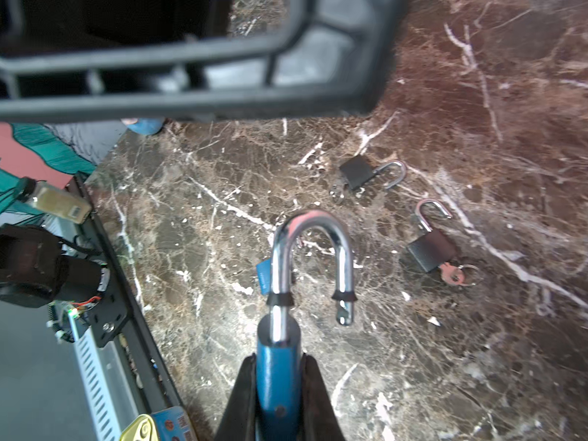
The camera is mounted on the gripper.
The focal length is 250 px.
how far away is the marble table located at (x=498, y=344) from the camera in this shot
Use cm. 20.7cm
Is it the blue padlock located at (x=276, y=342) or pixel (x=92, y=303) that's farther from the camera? Pixel (x=92, y=303)
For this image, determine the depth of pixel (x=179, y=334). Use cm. 31.1cm
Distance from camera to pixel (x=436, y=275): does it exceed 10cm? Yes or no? Yes
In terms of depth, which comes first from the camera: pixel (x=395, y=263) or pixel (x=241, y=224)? Pixel (x=395, y=263)
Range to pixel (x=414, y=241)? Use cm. 24.2cm
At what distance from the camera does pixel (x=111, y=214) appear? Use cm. 45.1cm
